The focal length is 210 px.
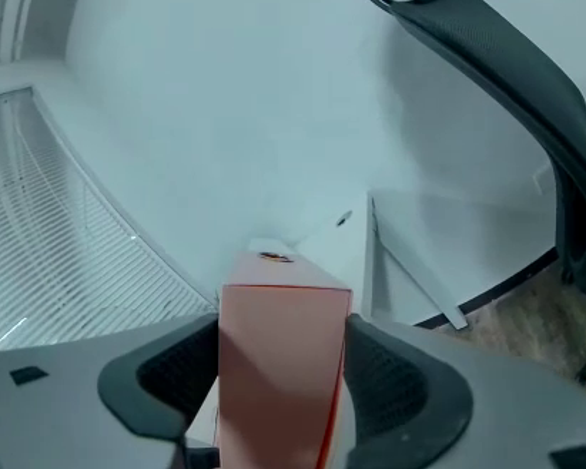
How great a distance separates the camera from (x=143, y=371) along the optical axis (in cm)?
4.6

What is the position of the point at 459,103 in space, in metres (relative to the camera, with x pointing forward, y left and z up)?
(0.447, -0.468, 0.346)

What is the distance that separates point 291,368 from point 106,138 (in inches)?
49.18

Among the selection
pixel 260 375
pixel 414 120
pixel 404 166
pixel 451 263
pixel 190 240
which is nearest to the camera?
pixel 260 375

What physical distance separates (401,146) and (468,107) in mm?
226

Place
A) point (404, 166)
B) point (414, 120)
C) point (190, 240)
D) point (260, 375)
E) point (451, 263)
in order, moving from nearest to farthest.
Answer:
1. point (260, 375)
2. point (414, 120)
3. point (404, 166)
4. point (451, 263)
5. point (190, 240)

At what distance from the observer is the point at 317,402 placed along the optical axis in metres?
0.089

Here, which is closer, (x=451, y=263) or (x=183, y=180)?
(x=451, y=263)

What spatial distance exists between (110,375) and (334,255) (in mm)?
508

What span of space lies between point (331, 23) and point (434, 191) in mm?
584

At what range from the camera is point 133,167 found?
820 millimetres

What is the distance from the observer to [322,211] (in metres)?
0.760

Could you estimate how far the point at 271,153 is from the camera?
698mm

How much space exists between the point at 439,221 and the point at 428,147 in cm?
25.0

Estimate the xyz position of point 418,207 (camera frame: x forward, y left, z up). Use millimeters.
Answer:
(645, -407, 81)

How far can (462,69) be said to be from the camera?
15.7 cm

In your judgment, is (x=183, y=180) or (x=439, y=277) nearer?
(x=439, y=277)

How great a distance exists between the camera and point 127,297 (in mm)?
619

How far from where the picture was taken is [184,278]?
29.70 inches

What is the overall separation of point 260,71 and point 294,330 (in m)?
0.728

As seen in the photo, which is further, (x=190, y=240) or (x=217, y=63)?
(x=190, y=240)

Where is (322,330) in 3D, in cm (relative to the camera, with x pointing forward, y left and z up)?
(8.8, -1.3, -4.0)

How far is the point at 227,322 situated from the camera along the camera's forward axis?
0.269 feet
